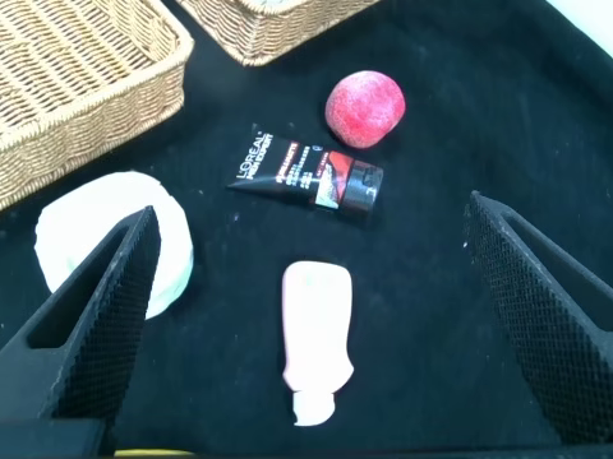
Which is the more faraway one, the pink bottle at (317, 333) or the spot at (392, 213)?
The spot at (392, 213).
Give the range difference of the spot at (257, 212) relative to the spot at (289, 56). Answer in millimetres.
About -88 mm.
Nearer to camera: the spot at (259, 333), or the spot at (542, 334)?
The spot at (542, 334).
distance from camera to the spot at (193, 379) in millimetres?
About 282 mm.
